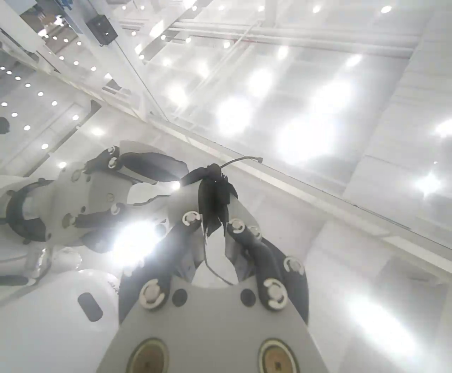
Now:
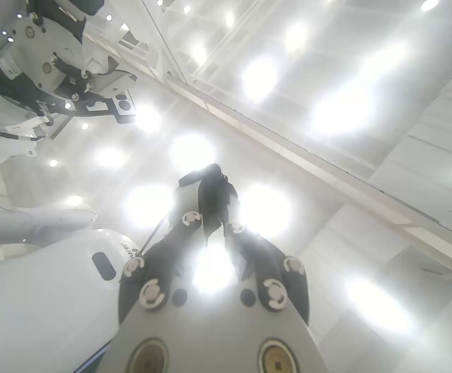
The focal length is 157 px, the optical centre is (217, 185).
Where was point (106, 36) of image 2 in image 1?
[90, 83]
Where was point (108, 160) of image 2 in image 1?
hidden
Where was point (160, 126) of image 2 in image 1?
hidden
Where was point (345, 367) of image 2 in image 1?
out of view
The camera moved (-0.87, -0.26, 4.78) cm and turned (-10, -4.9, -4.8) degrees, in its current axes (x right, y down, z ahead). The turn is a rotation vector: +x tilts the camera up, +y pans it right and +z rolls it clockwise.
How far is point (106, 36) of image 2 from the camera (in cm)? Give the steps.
In image 1: (90, 83)
Lens distortion: small
Corrected for the turn = (90, 83) rotated by (10, 4.9, 4.8) degrees = (105, 36)
Disparity in x = 105 - 106 = -1 px, too small to triangulate
Depth: about 414.3 cm
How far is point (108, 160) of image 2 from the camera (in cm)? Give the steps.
In image 1: hidden, so can't triangulate
Depth: about 401.1 cm
